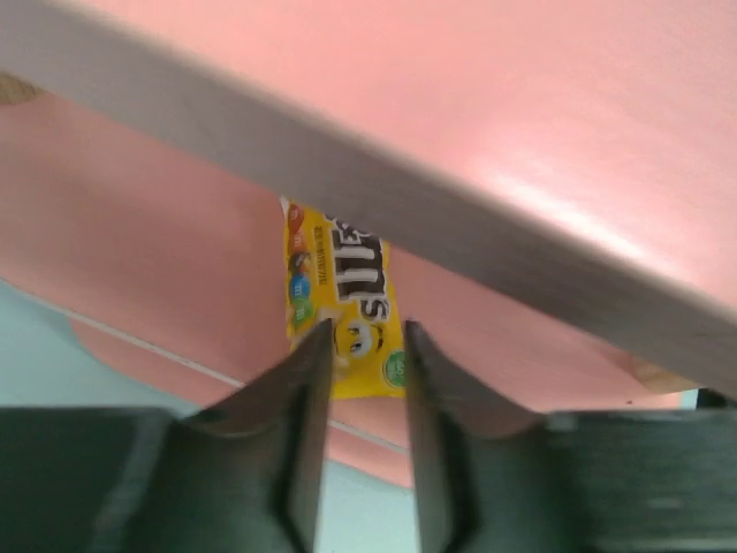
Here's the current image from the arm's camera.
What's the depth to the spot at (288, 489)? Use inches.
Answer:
The depth is 3.2 inches.
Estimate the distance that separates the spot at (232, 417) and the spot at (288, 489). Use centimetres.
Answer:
Somewhere around 1.8 centimetres.
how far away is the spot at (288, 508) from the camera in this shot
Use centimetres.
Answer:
Somewhere near 8.1 centimetres.
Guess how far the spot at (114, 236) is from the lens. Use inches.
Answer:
Estimated at 7.8 inches.
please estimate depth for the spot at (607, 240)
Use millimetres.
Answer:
Roughly 61 millimetres.
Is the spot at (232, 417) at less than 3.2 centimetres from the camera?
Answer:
No
